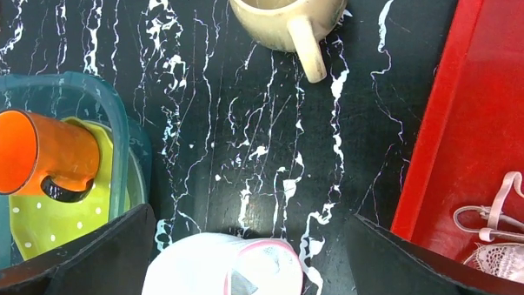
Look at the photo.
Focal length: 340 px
Q: Which way, right or left, would I slide the gripper in a photo edit to move it away from the orange cup seen at <34, 154>?
A: Right
Q: The arm sets a ruler down so it separates the orange cup seen at <34, 154> from the beige cup seen at <289, 6>. Which side of the ruler is the orange cup seen at <34, 154> on in the image, right or left?
A: Left
